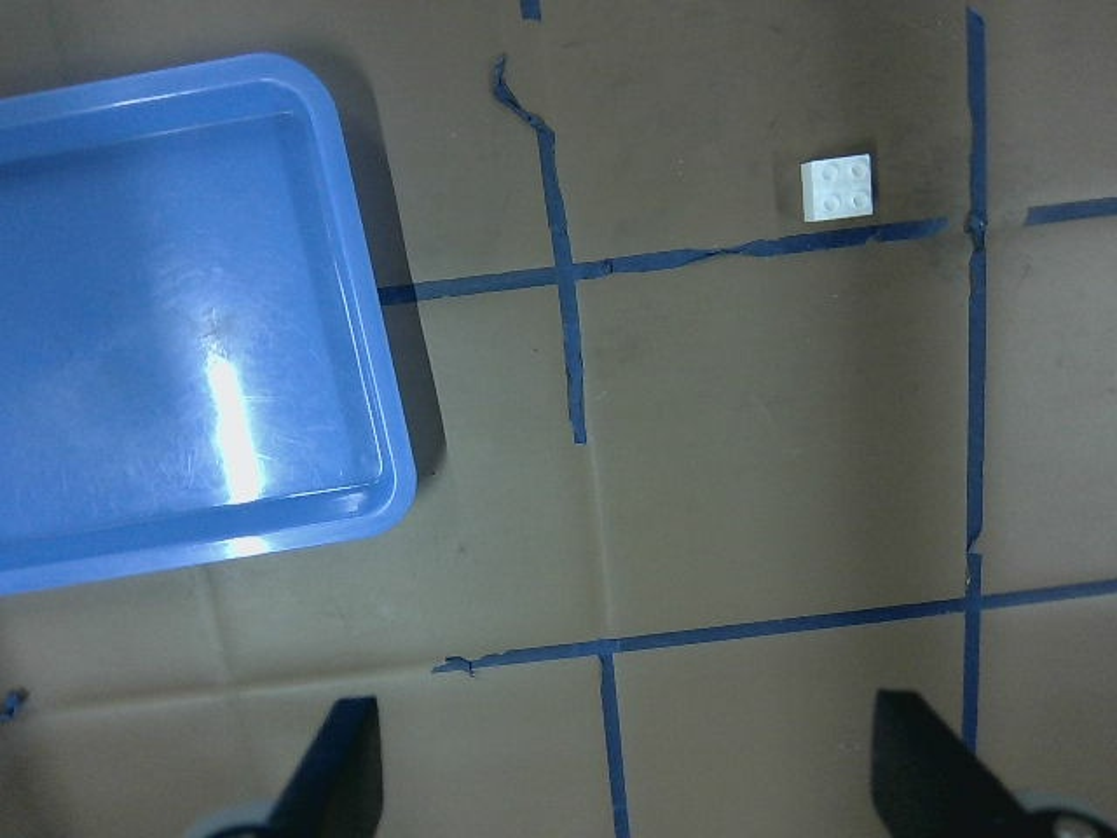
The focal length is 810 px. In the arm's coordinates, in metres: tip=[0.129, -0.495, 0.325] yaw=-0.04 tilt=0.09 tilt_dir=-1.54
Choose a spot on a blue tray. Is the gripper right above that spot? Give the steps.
Blue tray: at (199, 397)
Where the gripper would land: (580, 414)
Gap right in the image: about -0.224 m
Gap up in the image: about 0.014 m
Image right, in the arm's axes = (cos(yaw), sin(yaw)) = (cos(-0.04), sin(-0.04)) = (0.999, -0.040)
Image up, in the arm's axes = (-sin(yaw), cos(yaw)) = (0.040, 0.999)
Move = gap right * image right + gap up * image up = -0.224 * (0.999, -0.040) + 0.014 * (0.040, 0.999) = (-0.223, 0.023) m
Target = tip + move = (0.129, -0.495) + (-0.223, 0.023) = (-0.094, -0.472) m
Length of the move = sqrt((-0.223)^2 + 0.023^2) = 0.224 m
Lined up (within 0.02 m)? 0.224 >= 0.02, so no
